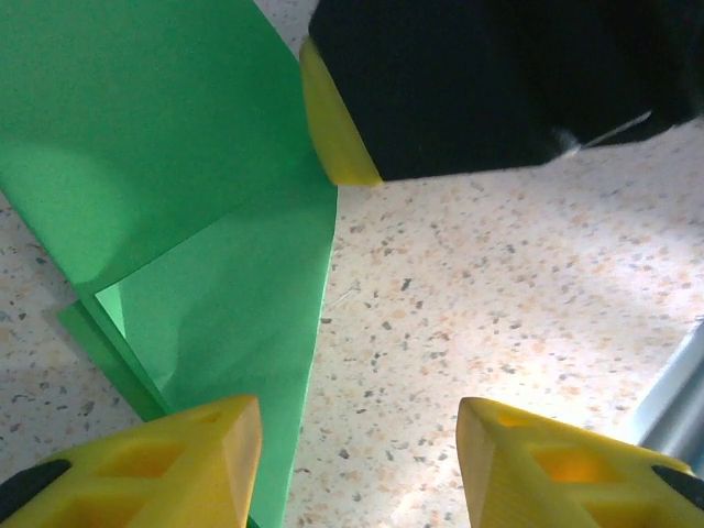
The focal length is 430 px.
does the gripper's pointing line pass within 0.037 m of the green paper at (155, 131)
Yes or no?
No
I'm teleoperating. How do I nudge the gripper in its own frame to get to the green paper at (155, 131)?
0.073 m left, 0.046 m up, 0.088 m forward
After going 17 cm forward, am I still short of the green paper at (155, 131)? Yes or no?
No
